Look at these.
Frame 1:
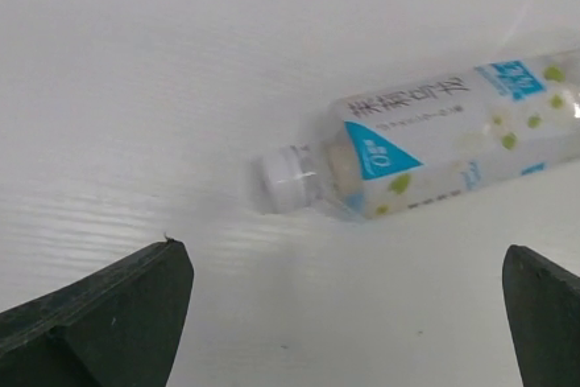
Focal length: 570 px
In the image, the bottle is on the right.
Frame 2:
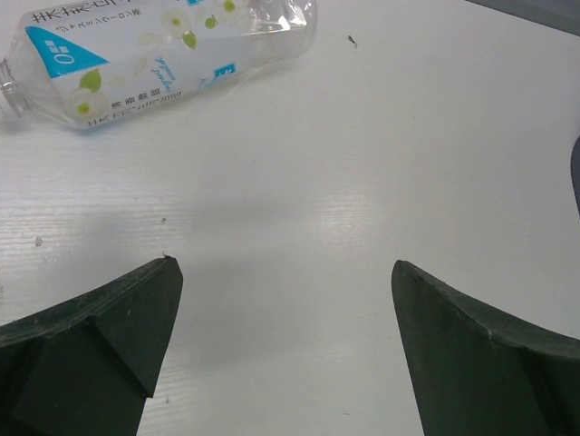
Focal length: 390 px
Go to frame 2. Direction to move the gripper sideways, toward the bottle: left.
